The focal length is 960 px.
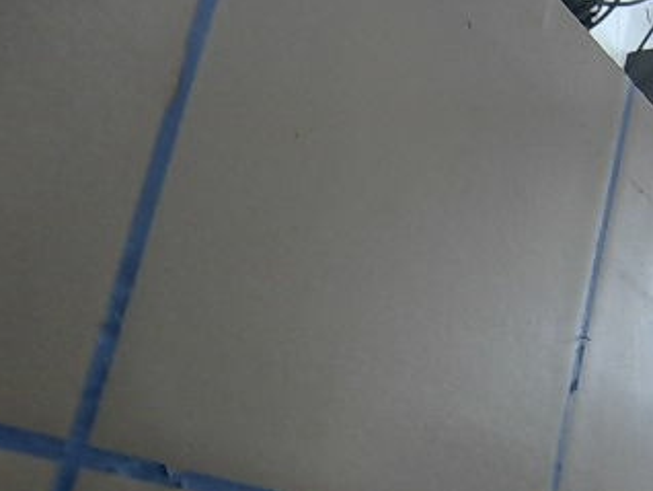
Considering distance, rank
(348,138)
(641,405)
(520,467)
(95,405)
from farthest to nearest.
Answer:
(641,405) → (520,467) → (348,138) → (95,405)

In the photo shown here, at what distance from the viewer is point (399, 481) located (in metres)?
0.559

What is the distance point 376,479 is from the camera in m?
0.546

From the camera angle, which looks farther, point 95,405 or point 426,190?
point 426,190

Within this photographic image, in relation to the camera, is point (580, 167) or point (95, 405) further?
point (580, 167)

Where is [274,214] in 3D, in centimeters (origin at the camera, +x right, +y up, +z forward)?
(-2.6, 1.5, 49.7)

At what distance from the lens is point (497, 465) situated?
0.634 meters

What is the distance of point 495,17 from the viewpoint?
64.8 centimetres

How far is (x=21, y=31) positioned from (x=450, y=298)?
30.4cm

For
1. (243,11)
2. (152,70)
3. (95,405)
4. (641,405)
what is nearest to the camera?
(95,405)

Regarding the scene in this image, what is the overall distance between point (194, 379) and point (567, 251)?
356mm

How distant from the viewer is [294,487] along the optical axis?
499 mm

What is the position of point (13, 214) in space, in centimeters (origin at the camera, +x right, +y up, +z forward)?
(-12.3, 1.1, 39.8)

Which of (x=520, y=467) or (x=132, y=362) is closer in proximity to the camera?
(x=132, y=362)

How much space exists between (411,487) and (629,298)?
310 mm

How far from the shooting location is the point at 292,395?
50.1cm

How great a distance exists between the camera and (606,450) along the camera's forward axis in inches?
29.31

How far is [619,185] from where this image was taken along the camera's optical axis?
77.2 centimetres

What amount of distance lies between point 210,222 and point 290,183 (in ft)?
0.189

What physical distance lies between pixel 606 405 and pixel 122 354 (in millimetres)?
454

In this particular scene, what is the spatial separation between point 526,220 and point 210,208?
0.280 metres

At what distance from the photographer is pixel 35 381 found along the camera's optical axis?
1.312 feet

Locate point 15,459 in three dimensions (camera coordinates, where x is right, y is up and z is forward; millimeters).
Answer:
(-124, -86, 391)
